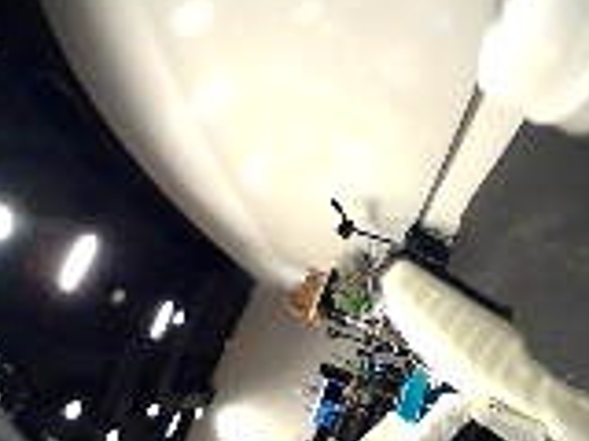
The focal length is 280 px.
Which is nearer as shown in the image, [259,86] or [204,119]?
[259,86]

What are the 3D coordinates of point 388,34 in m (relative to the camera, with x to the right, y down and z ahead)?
(0.212, -0.472, 0.590)

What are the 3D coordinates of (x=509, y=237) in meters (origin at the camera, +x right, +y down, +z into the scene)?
(0.420, 0.048, 0.455)

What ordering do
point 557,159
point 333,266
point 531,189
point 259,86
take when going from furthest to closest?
point 333,266 > point 259,86 > point 531,189 > point 557,159

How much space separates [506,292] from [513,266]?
0.162 feet

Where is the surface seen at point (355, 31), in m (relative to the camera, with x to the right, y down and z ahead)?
(0.133, -0.501, 0.636)

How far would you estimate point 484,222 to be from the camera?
663 millimetres

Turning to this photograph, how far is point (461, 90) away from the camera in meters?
0.59

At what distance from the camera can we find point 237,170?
1863mm

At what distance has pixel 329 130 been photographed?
1.05 meters

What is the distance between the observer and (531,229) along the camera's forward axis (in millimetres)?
366

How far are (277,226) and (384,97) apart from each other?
1696 mm

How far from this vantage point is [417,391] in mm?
546

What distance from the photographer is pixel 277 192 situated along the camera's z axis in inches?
70.95

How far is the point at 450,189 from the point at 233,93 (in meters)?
1.01

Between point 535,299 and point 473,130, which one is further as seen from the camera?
point 473,130

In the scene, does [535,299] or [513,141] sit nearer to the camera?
[535,299]

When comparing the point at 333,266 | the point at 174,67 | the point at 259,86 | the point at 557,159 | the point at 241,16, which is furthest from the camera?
the point at 333,266

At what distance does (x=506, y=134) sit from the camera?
23.92 inches

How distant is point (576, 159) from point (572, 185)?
4.5 centimetres

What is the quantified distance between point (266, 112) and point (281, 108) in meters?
0.10

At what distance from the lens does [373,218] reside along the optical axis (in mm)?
1464

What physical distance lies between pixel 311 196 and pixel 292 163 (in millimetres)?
274
